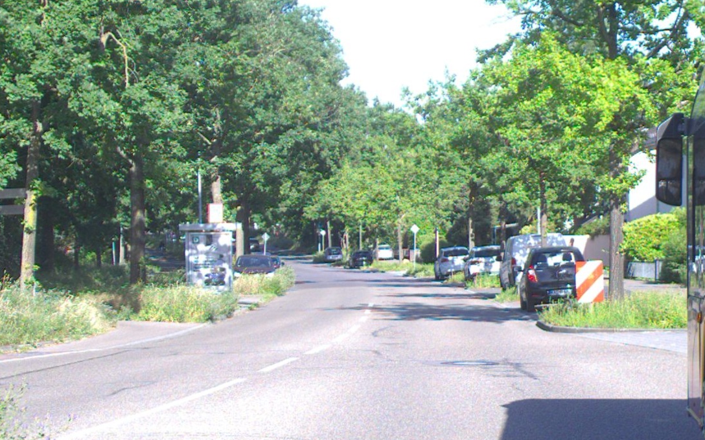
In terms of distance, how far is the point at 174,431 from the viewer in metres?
18.9

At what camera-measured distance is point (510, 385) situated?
81.3ft

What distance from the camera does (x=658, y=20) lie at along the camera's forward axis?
1690 inches

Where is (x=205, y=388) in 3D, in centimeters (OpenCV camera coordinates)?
(-163, 187, 2473)

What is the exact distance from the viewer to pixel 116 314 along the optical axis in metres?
45.2

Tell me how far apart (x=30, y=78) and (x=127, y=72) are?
3900mm

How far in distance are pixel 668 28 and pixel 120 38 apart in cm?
1078

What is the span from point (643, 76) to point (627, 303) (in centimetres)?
426

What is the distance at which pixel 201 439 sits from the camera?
18138mm

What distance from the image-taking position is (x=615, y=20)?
41.6 metres

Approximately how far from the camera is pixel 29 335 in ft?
127

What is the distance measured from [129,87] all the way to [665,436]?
96.6 ft

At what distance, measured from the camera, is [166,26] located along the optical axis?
166ft

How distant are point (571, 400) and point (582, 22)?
67.7 feet

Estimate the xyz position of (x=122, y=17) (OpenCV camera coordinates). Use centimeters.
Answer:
(-450, -395, 4362)

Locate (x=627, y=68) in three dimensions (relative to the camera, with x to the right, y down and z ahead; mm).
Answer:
(4955, -2706, 39941)

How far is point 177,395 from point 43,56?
1890cm

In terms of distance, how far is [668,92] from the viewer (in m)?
41.4
